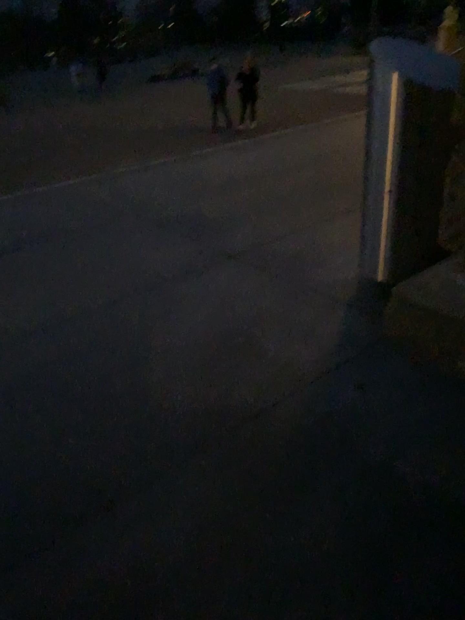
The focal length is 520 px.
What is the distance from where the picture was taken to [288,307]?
279 centimetres

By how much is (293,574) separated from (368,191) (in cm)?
203

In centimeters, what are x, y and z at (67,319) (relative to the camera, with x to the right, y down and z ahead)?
(-91, 9, 287)

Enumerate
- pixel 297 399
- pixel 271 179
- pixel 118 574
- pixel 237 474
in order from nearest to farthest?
pixel 118 574 < pixel 237 474 < pixel 297 399 < pixel 271 179

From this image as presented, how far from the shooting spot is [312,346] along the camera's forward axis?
246cm

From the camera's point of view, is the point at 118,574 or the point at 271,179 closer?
the point at 118,574

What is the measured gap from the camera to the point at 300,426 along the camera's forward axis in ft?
6.54

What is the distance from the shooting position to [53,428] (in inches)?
82.4

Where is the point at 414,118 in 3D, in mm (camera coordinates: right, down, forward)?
(860, -869, 2426)

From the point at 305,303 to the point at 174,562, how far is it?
160 cm

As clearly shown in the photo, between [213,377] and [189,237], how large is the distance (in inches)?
68.4

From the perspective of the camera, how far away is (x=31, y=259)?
3711mm

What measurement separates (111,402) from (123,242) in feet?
6.13

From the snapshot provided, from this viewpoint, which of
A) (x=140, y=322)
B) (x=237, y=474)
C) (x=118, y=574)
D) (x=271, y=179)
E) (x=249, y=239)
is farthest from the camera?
(x=271, y=179)

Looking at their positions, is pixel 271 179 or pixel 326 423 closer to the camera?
pixel 326 423

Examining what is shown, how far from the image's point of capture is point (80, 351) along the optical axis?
2.58 meters

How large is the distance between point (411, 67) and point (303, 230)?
1.54m

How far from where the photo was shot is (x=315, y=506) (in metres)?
1.67

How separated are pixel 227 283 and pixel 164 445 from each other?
1337mm

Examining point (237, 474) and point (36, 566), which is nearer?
point (36, 566)

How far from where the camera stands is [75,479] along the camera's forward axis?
6.04ft

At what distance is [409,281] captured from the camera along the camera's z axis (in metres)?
2.41

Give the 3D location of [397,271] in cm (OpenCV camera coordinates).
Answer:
(92, -18, 285)
